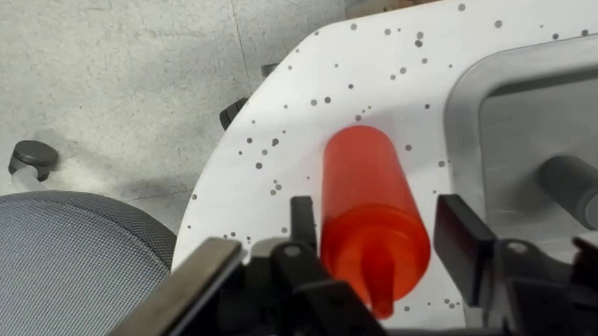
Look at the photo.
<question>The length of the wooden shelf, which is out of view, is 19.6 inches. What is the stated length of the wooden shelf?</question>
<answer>19.6 inches</answer>
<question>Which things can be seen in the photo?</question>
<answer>The photo shows a bottle-like object, a black gripper, a speckled white surface, a grey tray holding a dark cylindrical object, a rounded mesh-textured item and a tiled floor.</answer>
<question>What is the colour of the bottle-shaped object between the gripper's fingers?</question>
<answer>Red-orange</answer>
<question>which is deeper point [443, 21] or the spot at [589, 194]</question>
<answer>the spot at [589, 194]</answer>
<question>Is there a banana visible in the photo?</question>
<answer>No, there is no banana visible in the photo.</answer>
